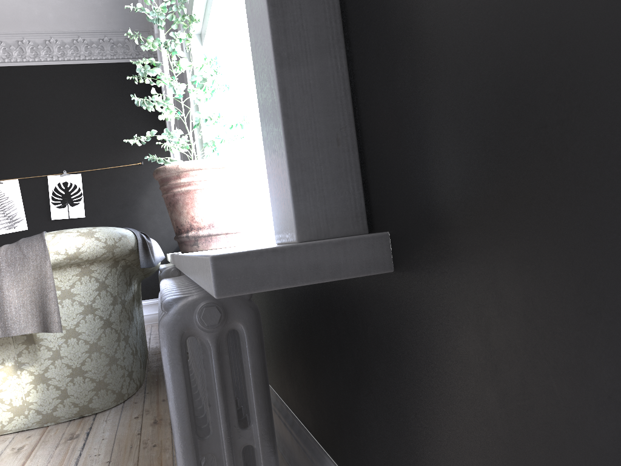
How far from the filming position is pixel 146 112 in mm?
7266

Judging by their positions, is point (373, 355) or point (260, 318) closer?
point (373, 355)

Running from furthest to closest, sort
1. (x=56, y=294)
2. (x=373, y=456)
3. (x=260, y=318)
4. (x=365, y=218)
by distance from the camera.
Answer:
(x=56, y=294)
(x=260, y=318)
(x=373, y=456)
(x=365, y=218)

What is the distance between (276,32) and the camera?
0.92 m

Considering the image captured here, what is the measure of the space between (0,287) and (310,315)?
2.18 metres

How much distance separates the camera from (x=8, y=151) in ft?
22.3

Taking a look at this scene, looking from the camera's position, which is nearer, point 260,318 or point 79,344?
point 260,318

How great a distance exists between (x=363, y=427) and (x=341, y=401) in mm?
140

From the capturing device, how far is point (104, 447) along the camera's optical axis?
8.79ft

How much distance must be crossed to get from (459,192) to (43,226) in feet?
23.6

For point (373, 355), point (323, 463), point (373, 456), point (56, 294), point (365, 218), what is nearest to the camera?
point (365, 218)

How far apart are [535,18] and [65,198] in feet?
23.9

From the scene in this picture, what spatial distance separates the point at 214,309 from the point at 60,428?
2.36m

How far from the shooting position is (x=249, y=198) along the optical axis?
2607 mm

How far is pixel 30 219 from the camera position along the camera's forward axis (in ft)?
22.5

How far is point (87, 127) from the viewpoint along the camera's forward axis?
706 cm

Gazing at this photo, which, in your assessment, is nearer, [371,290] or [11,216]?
[371,290]

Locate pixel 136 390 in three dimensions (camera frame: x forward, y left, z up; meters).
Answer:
(3.67, 1.19, -1.00)

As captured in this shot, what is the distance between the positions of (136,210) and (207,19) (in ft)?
17.6

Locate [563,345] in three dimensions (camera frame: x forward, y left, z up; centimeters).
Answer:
(53, -25, -10)

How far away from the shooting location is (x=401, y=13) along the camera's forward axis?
76cm

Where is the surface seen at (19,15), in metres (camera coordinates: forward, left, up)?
(6.32, 3.43, 2.68)

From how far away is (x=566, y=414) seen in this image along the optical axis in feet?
1.76
